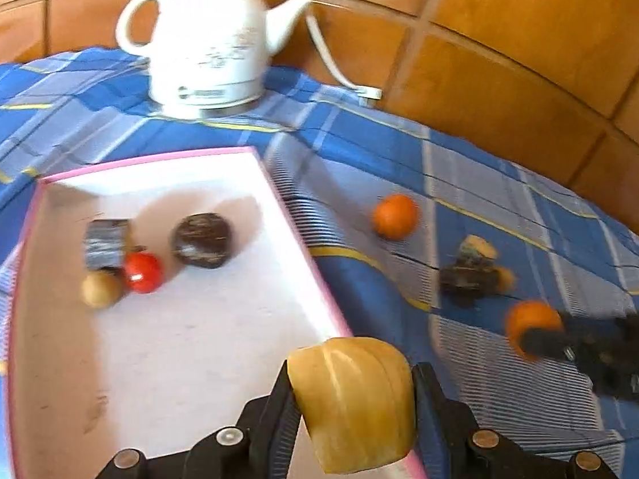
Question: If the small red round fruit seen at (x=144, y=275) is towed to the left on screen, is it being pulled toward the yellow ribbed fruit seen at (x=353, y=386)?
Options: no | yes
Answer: no

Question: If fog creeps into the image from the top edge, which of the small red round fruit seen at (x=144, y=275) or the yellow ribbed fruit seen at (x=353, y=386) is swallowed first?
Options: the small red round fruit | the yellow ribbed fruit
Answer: the small red round fruit

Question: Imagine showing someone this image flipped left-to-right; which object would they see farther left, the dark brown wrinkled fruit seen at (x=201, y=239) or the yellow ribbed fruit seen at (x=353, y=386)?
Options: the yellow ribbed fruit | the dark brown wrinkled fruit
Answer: the yellow ribbed fruit

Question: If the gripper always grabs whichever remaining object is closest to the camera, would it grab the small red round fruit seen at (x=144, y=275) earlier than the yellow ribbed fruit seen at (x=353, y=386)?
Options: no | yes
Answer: no

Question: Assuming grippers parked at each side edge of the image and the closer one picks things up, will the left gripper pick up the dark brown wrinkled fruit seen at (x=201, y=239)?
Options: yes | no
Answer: yes

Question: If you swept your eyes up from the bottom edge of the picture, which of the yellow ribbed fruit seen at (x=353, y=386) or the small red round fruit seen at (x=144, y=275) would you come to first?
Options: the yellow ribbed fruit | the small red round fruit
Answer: the yellow ribbed fruit

